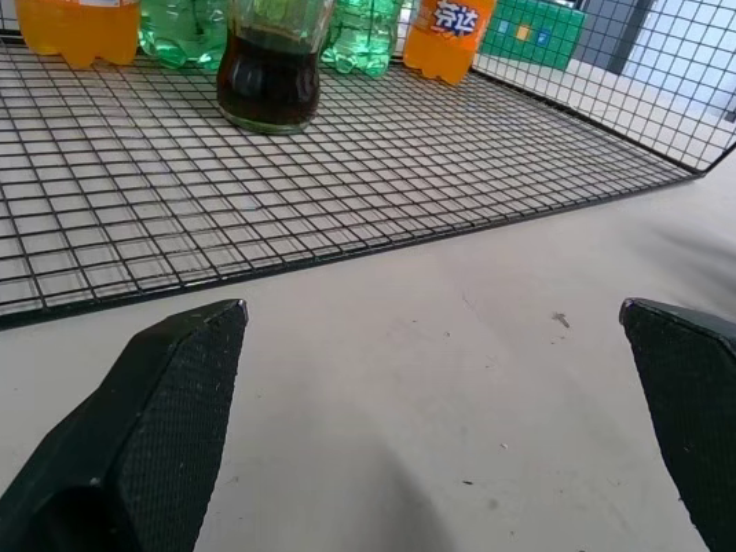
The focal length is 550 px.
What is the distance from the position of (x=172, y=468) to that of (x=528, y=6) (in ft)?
2.177

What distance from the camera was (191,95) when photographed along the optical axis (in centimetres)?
30.0

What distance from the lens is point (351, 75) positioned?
1.372ft

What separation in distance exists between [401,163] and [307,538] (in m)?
0.220

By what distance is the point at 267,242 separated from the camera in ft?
0.638

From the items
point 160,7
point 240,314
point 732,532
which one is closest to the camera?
point 732,532

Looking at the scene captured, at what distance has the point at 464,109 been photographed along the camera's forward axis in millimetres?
413

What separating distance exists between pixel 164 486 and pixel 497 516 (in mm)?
83

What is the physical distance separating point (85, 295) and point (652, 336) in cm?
13.9

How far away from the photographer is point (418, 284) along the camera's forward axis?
7.66 inches

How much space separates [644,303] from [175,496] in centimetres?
7.9

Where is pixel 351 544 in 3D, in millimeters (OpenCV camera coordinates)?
(-3, 54, 109)

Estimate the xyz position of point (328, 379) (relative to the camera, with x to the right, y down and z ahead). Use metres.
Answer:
(-0.011, 0.028, 0.147)

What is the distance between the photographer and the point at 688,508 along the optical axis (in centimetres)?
8.0

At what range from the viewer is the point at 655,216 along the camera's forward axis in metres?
0.311

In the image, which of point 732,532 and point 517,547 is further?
point 517,547

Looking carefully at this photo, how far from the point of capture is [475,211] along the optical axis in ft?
0.857

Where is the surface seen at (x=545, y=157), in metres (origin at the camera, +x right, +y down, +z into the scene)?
(0.118, -0.078, 0.358)

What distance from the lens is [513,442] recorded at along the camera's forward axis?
0.142 m

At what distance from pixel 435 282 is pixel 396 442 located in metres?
0.076

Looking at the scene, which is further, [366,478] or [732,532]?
[366,478]

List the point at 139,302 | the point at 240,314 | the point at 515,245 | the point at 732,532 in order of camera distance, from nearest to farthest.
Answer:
the point at 732,532 → the point at 240,314 → the point at 139,302 → the point at 515,245

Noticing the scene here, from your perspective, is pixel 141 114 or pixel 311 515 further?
pixel 141 114
